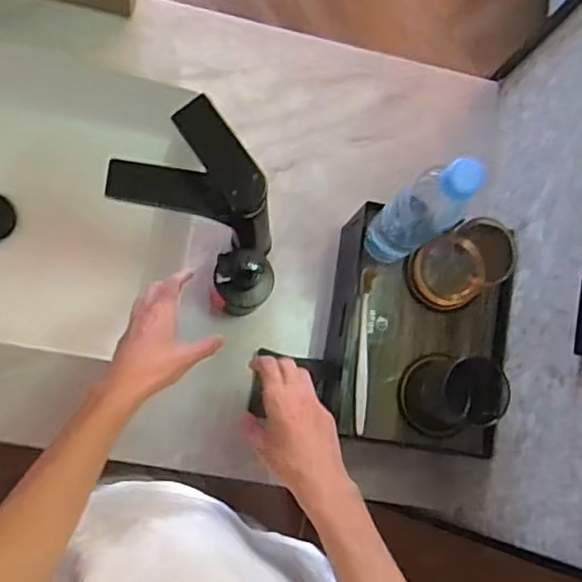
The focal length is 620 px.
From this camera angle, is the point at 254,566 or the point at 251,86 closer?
the point at 254,566

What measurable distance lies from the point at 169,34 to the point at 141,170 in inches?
10.09

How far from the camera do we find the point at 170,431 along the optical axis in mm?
706

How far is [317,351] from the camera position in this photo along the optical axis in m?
0.770

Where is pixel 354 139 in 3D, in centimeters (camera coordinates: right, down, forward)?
(7.7, -18.9, 83.6)

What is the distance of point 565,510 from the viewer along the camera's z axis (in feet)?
1.835

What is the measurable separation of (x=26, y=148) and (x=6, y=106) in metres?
0.056

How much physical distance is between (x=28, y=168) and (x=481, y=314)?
61.4 cm

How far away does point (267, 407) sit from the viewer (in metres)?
0.587

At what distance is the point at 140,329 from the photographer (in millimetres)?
591

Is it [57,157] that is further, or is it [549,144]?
[57,157]

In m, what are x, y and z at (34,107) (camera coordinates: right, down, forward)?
(-0.339, -0.236, 0.822)

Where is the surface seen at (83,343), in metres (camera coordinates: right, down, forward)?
(-0.295, 0.077, 0.849)

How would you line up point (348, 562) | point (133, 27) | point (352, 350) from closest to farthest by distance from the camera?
point (348, 562)
point (352, 350)
point (133, 27)

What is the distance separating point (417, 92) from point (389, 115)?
0.159 feet

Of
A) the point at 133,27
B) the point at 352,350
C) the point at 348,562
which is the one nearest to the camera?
the point at 348,562

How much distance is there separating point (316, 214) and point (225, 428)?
295 mm

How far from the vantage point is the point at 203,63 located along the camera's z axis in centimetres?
79.3

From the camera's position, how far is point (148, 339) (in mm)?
584

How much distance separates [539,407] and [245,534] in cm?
32.2

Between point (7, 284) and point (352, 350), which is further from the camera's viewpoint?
point (7, 284)

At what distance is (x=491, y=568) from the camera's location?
0.640 m

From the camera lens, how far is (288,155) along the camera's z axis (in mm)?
804
